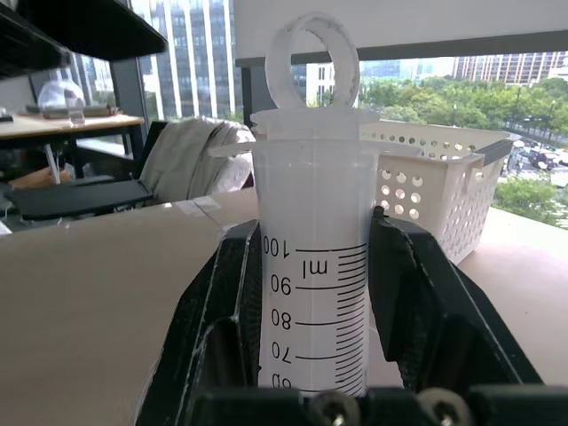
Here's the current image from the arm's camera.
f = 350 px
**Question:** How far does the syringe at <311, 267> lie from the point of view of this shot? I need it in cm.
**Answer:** Around 9.2 cm

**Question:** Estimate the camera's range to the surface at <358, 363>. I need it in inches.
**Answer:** Around 4.0 in

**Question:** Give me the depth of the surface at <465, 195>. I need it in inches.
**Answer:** Around 11.1 in

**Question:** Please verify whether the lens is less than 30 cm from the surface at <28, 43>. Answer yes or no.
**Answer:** Yes

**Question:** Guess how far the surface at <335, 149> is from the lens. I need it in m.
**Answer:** Around 0.084 m

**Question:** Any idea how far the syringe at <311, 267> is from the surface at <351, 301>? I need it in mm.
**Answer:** Around 15 mm

